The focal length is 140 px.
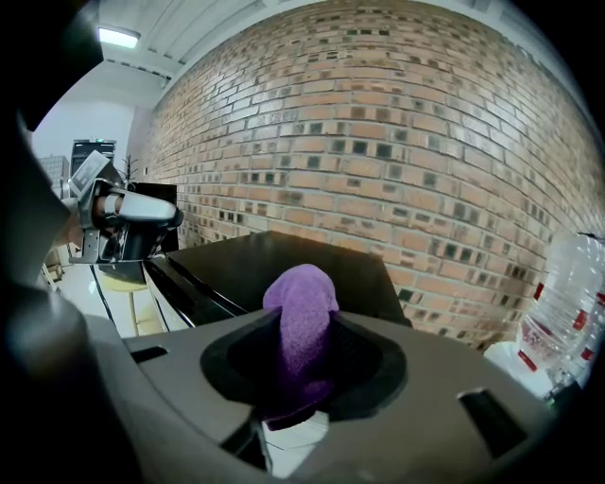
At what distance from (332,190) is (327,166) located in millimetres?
79

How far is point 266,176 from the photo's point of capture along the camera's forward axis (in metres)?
0.515

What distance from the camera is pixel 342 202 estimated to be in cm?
43.0

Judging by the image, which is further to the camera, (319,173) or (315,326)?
(319,173)

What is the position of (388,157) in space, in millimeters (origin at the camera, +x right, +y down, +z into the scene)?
(251, -237, 349)

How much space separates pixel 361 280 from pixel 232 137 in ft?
2.527

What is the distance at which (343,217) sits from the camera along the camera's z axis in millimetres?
437

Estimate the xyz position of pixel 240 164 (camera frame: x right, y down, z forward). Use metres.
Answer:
(-0.276, -0.324, 0.553)

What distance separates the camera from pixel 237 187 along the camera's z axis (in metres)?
0.580

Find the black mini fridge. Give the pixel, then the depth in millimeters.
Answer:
[247,261], 264 millimeters

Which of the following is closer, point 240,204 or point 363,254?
point 363,254

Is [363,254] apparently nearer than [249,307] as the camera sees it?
No

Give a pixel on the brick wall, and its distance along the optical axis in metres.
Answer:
[398, 142], 0.327 metres

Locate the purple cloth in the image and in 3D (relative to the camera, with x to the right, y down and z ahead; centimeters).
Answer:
[301,311], at (-0.2, 5.1, 9.1)

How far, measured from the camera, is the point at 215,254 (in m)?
0.263

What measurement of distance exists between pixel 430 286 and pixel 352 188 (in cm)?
41.4

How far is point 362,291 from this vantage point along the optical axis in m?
0.220

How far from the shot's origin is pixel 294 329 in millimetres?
86

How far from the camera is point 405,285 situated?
1.299ft

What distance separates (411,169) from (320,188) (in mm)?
284
